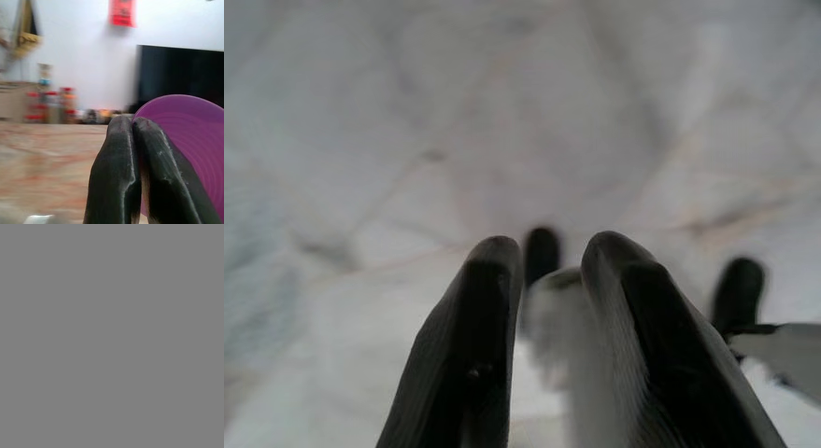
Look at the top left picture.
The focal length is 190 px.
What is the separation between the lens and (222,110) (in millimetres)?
128

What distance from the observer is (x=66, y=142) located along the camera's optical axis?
2.539ft

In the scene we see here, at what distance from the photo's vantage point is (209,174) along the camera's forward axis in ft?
0.424

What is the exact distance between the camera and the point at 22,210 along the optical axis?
371mm

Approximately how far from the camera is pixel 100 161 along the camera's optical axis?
0.063 metres

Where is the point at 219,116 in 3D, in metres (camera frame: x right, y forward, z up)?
(0.074, 0.129, -0.003)

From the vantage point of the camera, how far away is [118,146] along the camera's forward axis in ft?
0.213

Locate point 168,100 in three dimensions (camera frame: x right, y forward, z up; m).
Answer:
(0.039, 0.129, 0.008)

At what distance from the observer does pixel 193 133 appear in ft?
0.447

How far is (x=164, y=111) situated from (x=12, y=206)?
0.391 metres

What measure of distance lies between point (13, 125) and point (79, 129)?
1.059ft

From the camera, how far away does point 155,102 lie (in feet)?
0.419

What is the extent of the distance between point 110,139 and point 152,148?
1.6cm

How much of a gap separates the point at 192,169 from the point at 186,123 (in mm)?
78

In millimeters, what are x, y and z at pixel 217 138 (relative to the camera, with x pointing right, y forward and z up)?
(73, 130, -19)

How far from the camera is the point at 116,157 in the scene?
6.1 cm
